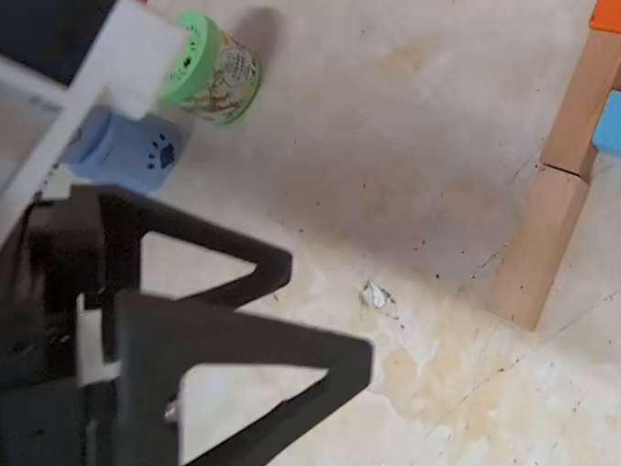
Please identify which of the spot at pixel x=414, y=48 and the spot at pixel x=23, y=343 is nearest the camera. Answer in a sentence. Looking at the spot at pixel x=414, y=48 and the spot at pixel x=23, y=343, the camera sits closer to the spot at pixel x=23, y=343.
Can you tell how far the spot at pixel x=521, y=401 is from the camera? Answer in a sentence. In camera coordinates, the spot at pixel x=521, y=401 has a depth of 294 millimetres.
Is the spot at pixel x=329, y=237 set back farther from the camera than the spot at pixel x=477, y=130? True or false? True
Measure how far the spot at pixel x=23, y=343 and the spot at pixel x=329, y=237 are from each other. Answer in a sentence. distance from the spot at pixel x=23, y=343 to the spot at pixel x=329, y=237 is roughly 241 millimetres
Tell me the depth offset from the spot at pixel x=552, y=312 to the spot at pixel x=375, y=142. Answer in a sentence. The extra depth of the spot at pixel x=375, y=142 over the spot at pixel x=552, y=312 is 114 millimetres.
